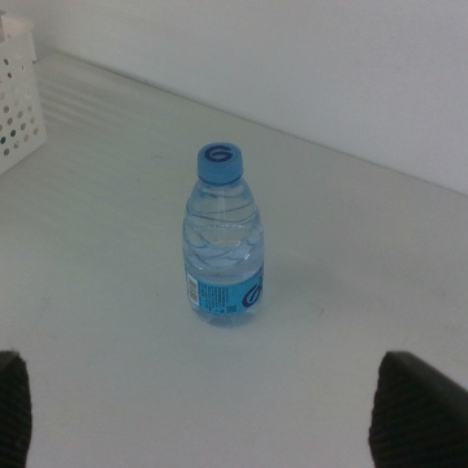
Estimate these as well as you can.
### Determine the axial distance between the fingertips and the bottle. In millimeters, please. Digits only.
308

### To get my fingers lined up with the bottle, which way and how far do I move sideways in millimeters? Digits only. Positive means right.
+29

